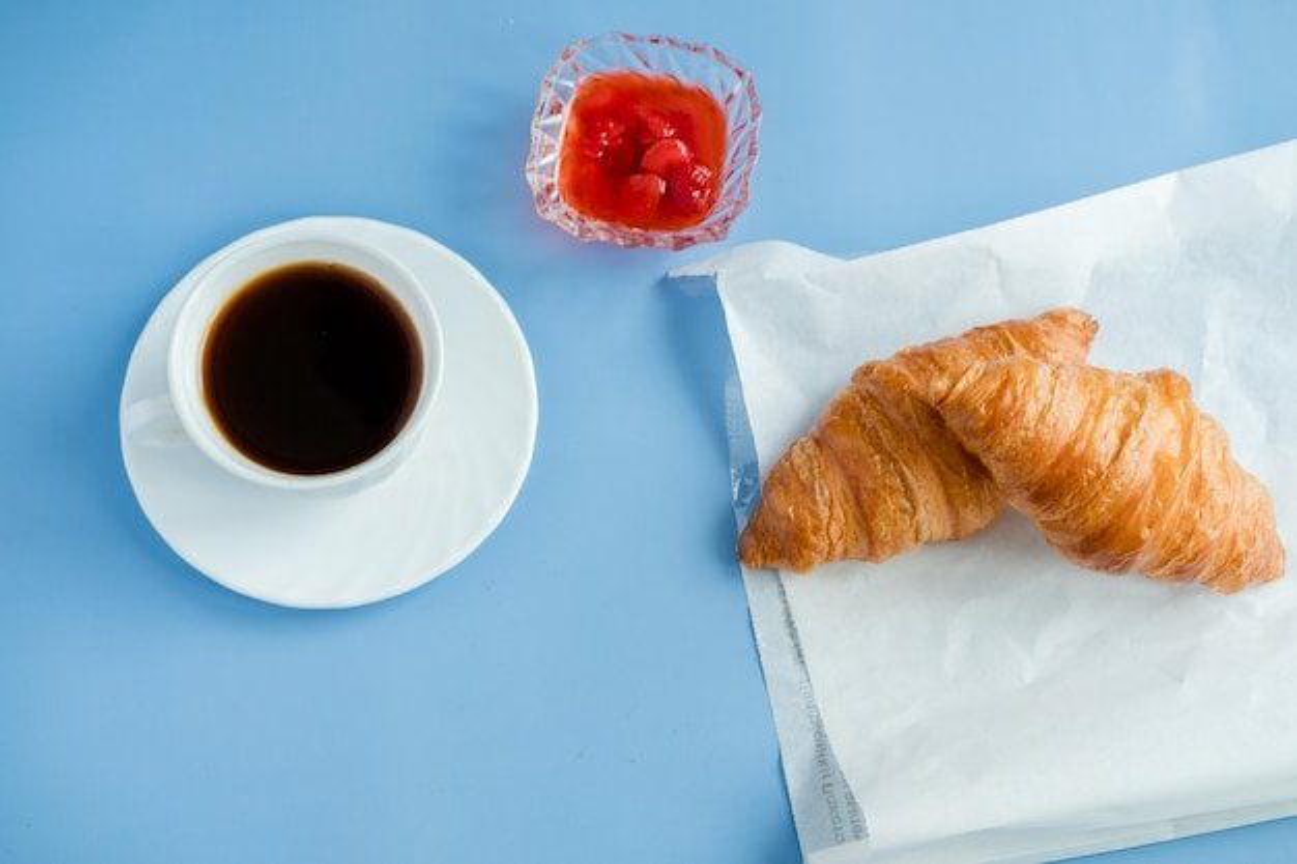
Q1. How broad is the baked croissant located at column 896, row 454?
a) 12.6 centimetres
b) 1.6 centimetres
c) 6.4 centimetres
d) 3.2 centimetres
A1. c

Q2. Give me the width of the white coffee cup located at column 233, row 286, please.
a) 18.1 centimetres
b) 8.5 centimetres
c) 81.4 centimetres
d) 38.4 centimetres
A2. b

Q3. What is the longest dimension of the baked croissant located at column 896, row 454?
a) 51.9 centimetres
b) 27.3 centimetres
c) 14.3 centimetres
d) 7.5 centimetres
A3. c

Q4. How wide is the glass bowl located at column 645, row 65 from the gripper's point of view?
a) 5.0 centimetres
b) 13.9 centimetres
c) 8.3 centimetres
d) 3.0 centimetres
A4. c

